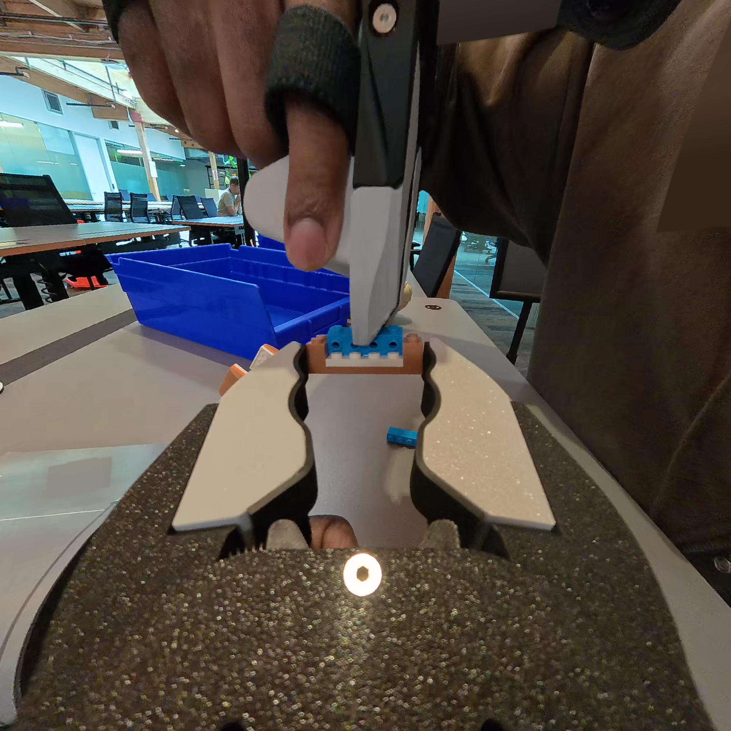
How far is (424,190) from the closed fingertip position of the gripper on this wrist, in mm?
217

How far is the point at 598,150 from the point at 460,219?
0.123 metres

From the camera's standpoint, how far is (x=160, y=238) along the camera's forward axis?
8.572ft

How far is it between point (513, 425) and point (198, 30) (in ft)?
0.502

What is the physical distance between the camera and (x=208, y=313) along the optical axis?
1.248 ft

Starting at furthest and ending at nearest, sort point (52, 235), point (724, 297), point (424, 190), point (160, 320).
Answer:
point (52, 235), point (160, 320), point (424, 190), point (724, 297)

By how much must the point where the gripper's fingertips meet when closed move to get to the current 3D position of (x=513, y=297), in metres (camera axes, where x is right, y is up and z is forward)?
(0.444, 0.194, 0.774)

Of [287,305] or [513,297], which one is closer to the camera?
[287,305]

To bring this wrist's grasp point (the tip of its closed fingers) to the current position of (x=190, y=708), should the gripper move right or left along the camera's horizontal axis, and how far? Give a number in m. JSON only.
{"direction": "left", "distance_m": 0.021}

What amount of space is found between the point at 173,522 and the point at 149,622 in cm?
1.9

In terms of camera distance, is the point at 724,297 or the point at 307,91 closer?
the point at 307,91

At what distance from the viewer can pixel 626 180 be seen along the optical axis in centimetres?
20.9

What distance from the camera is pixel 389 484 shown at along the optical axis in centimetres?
22.9

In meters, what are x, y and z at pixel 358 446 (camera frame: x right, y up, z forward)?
(-0.006, -0.069, 0.263)

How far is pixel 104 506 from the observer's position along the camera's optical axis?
0.161 m

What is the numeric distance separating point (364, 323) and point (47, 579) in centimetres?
16.1

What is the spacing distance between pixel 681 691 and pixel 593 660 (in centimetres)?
1.3

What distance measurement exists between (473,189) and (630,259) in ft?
0.474

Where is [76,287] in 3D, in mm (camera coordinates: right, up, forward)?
(-3081, 830, 3267)

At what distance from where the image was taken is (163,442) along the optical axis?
0.828 ft

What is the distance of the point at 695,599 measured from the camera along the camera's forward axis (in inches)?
6.69

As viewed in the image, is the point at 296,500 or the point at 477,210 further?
the point at 477,210

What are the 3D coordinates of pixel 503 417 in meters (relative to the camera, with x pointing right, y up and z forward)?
(0.038, -0.015, 0.086)

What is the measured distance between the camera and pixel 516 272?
2.945 feet

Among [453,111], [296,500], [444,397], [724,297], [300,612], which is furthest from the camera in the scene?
[453,111]

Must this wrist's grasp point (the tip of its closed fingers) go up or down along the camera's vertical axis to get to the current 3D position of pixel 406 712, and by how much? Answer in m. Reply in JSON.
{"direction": "down", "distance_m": 0.052}

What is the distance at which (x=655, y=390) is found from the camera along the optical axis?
0.695 ft
